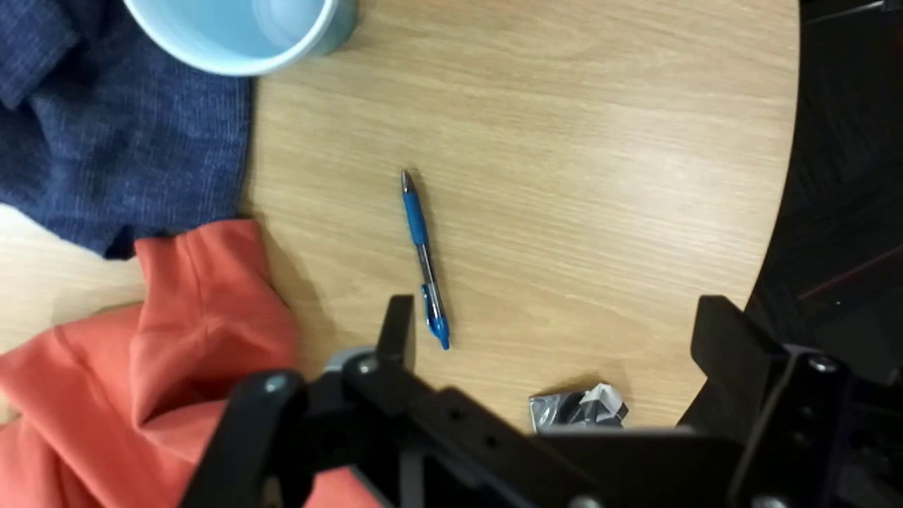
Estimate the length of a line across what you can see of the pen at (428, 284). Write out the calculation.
True size ≈ 13.8 cm
Edges: (403, 170), (443, 349)
Size in the image = √((443 − 403)² + (349 − 170)²) = 183 px
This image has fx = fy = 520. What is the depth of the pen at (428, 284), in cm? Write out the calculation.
Depth = focal length × true size / size in the image = 520 × 13.8 / 183 = 39.2 cm
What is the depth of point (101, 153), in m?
0.35
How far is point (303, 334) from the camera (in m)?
0.41
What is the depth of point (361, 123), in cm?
35.8
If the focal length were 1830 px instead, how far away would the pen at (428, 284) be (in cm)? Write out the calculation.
Depth = focal length × true size / size in the image = 1830 × 13.8 / 183 = 138.0 cm
